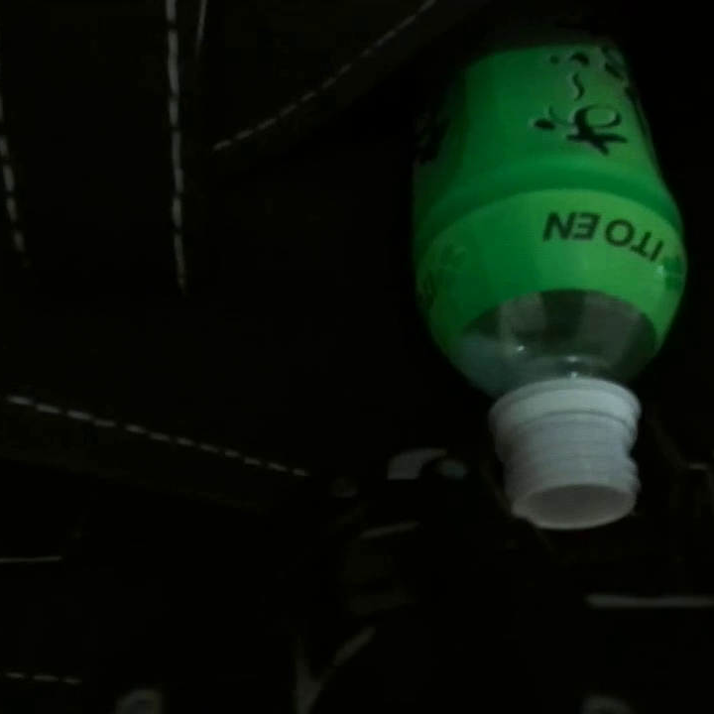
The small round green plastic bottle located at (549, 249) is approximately 63 mm in width.
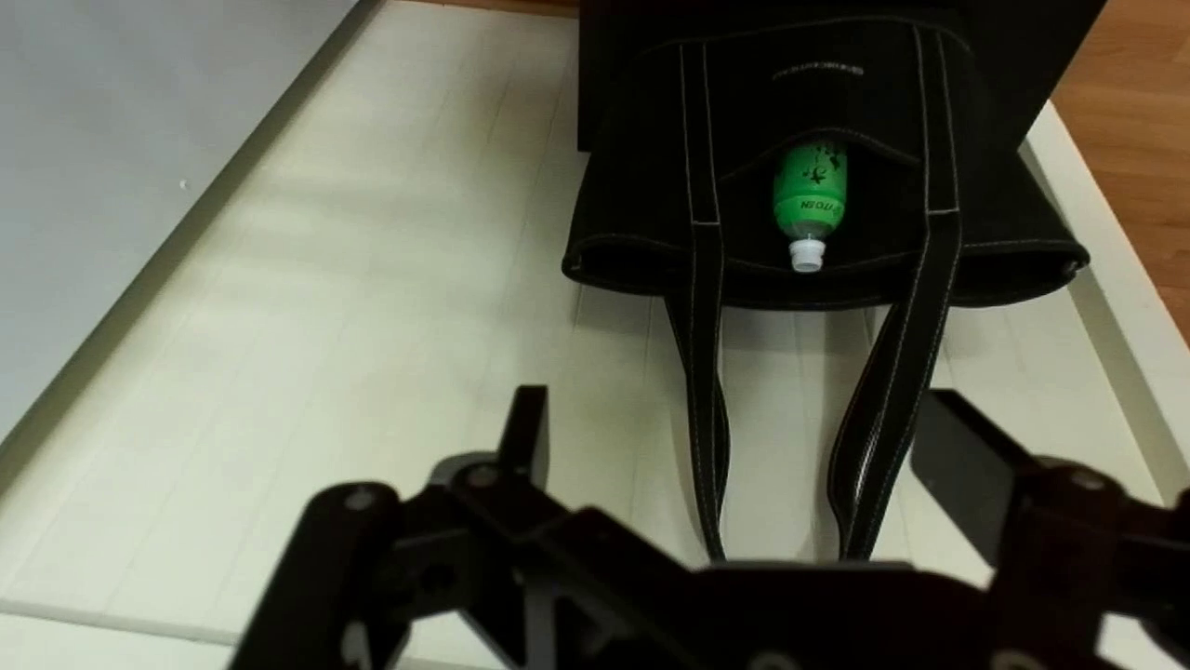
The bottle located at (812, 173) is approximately 61 mm in width.
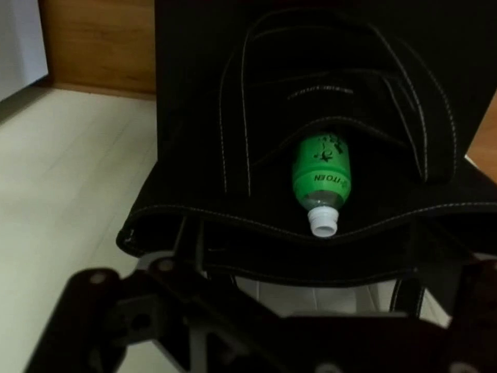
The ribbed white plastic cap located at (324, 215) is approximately 27 mm in width.
